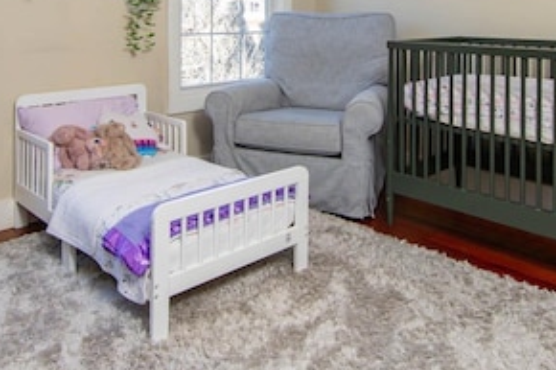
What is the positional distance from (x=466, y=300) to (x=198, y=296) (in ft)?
3.14

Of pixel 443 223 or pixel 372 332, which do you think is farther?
pixel 443 223

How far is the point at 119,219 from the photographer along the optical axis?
6.85 feet

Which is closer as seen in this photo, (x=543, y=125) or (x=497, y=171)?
(x=543, y=125)

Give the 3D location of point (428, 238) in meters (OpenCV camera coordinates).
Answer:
(0.70, 0.24, 2.83)

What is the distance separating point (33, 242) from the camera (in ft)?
9.04

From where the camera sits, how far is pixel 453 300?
2.19 metres

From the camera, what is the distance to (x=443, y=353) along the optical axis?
1.87 meters

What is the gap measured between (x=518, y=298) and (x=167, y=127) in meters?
1.87

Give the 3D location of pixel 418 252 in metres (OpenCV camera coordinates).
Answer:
(0.61, 0.28, 2.62)

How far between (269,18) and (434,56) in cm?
145

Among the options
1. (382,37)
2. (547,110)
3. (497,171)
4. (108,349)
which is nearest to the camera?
(108,349)

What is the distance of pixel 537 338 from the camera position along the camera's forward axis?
76.7 inches

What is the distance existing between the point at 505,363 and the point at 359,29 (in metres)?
2.16

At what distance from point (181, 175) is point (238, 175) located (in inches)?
9.4

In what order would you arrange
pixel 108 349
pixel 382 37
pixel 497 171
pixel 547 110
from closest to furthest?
pixel 108 349 < pixel 547 110 < pixel 497 171 < pixel 382 37

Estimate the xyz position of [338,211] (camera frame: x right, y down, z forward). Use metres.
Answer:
(0.31, 0.12, 3.06)

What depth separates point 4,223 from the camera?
9.78 ft

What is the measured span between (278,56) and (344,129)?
3.02ft

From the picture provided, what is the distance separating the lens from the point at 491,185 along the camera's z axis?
99.7 inches

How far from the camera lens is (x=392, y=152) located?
2.93m

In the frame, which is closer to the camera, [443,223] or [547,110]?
[547,110]

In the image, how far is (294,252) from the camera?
246 centimetres
